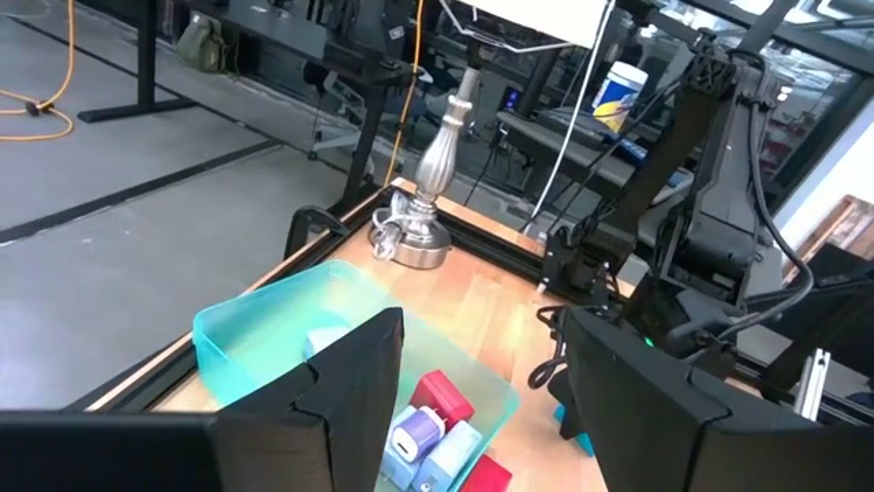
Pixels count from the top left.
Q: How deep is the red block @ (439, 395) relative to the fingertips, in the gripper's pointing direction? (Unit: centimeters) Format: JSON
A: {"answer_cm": 24.4}
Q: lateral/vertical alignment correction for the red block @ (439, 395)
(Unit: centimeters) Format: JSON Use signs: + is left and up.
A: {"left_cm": 1.3, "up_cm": -21.2}
